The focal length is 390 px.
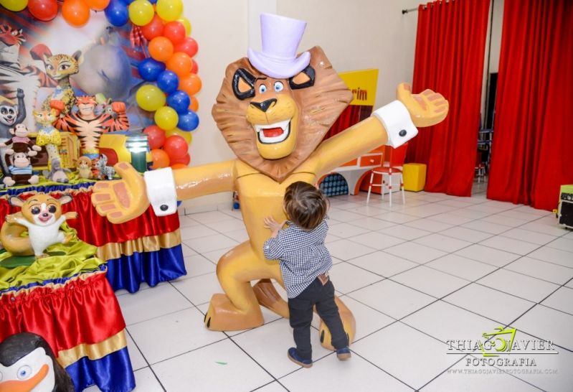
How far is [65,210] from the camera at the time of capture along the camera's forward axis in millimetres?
2125

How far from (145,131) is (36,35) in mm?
1072

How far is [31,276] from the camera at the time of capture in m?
1.43

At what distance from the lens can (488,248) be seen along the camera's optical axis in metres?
3.18

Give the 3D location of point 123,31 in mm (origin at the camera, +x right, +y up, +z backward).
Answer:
(-1453, 1463, -3443)

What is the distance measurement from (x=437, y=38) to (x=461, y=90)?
33.4 inches

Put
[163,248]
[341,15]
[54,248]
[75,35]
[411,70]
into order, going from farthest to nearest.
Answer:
[411,70] > [341,15] > [75,35] > [163,248] > [54,248]

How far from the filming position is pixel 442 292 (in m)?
2.39

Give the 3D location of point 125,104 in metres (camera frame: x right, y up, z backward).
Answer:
(-1.47, 0.84, -3.53)

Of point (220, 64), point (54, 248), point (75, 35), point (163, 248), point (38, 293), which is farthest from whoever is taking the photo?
point (220, 64)

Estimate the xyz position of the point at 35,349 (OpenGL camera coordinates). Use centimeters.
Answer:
(-71, -43, -108)

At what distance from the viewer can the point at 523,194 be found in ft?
15.5

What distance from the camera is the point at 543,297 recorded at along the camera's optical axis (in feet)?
7.55

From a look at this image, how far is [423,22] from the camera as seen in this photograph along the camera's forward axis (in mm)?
5488

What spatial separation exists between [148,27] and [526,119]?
166 inches

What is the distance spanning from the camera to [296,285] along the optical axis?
5.23ft

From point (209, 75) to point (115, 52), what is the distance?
98 cm

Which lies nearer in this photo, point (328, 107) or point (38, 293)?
point (38, 293)

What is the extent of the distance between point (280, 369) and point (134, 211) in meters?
0.93

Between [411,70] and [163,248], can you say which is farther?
[411,70]

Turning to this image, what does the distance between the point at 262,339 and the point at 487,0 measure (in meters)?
4.93

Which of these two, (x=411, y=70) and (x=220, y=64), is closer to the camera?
(x=220, y=64)

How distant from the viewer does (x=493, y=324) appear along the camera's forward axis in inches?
79.2
